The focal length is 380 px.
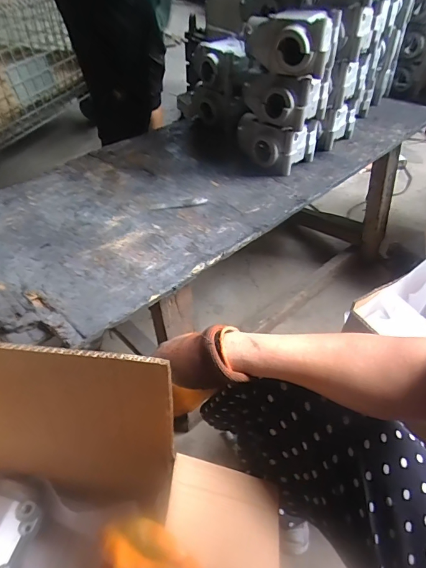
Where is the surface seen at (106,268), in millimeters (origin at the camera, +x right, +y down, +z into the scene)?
(-154, -22, 556)

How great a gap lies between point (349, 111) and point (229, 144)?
0.28m

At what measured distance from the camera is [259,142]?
0.74 meters

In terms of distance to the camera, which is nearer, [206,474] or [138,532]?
[138,532]

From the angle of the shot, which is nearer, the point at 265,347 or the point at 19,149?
the point at 265,347

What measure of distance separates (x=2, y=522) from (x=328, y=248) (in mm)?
1186

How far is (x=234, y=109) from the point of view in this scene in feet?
2.87

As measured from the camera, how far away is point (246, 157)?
78.1cm

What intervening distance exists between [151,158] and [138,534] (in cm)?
69.3

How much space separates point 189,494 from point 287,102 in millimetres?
618

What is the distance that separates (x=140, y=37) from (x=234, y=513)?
1041 millimetres

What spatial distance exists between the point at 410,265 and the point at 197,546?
48.96 inches

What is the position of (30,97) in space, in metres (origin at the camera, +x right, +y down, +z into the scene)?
(-0.723, -0.740, 1.542)

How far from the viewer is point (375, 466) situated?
385mm

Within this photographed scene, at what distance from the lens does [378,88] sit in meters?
1.04

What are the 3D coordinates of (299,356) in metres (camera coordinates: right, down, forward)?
(0.084, 0.071, 0.370)

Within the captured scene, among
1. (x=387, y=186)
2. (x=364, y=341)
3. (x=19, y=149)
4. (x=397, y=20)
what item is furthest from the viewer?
(x=19, y=149)

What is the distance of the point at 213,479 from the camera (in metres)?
0.40

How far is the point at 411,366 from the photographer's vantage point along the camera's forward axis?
0.35 metres

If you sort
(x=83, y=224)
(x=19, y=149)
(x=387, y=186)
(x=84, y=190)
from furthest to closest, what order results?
1. (x=19, y=149)
2. (x=387, y=186)
3. (x=84, y=190)
4. (x=83, y=224)

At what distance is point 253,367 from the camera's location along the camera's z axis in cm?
37.5

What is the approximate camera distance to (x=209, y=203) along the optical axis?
2.249 ft

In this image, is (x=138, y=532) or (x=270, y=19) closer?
(x=138, y=532)
